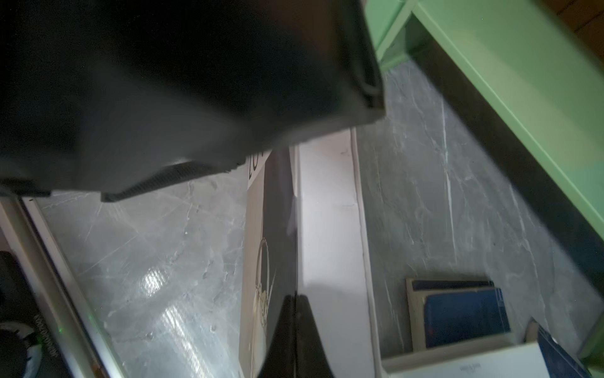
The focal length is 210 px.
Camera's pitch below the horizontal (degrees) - 71 degrees
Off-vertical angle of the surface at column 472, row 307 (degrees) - 84 degrees
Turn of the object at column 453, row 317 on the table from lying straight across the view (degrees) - 4 degrees
